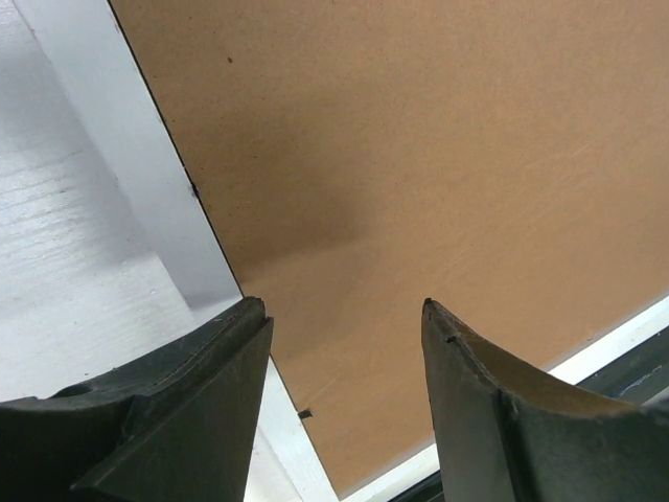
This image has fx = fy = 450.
Prompt: Estimate depth: the surface at (302, 297).
Response: Depth: 17.6 cm.

Prompt: The surface at (45, 184): more than 30 cm from the lens or not? (Y/N)
Response: N

Prompt: The surface at (375, 82) is how far from the camera?
Response: Roughly 14.3 cm from the viewpoint.

Prompt: Find the real distance, not the image one, between the surface at (275, 363) and the surface at (331, 268).
Response: approx 4.8 cm

